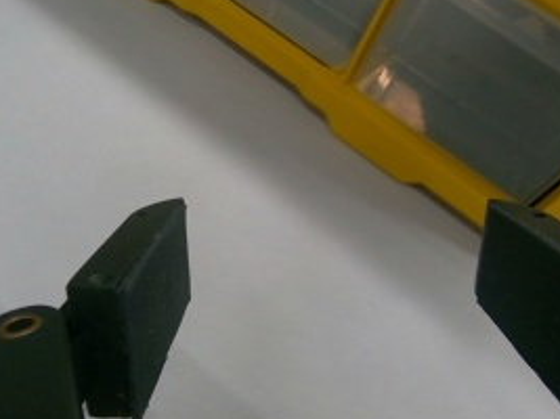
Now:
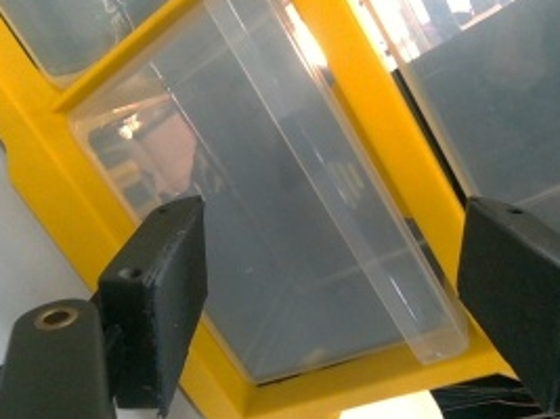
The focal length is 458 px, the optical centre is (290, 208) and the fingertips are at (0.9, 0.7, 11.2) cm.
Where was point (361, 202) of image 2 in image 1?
[545, 33]
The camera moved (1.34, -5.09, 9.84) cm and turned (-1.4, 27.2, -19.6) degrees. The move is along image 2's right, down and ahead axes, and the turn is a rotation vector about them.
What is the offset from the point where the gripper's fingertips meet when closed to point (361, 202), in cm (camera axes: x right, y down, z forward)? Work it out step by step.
Match in image 1: (545, 33)
Lens distortion: small
Corrected for the turn = (545, 33) rotated by (1.4, -27.2, 19.6) degrees = (347, 96)
Shift in y = 96 - 202 = -106 px
Pixels from centre = 96 - 208 = -112 px
Depth = (focal length * move down - pixels from centre * move ahead) / shift = (458 * (-5.09) - (-112) * 9.84) / (-106) = (-2331.22 - (-1102.08)) / (-106) = -1229.14 / (-106) = 11.6 cm
Right of the camera = (x - centre x) * depth / focal length = (361 - 290) * 11.6 / 458 = 1.8 cm
Down from the camera = (y - centre y) * depth / focal length = (202 - 208) * 11.6 / 458 = -0.2 cm
Offset = (right, down, depth) - fingertips = (1.8, -0.2, 11.6) - (0.9, 0.7, 11.2) = (0.9, -0.9, 0.4) cm
If I closed now, would that point be between the fingertips? maybe
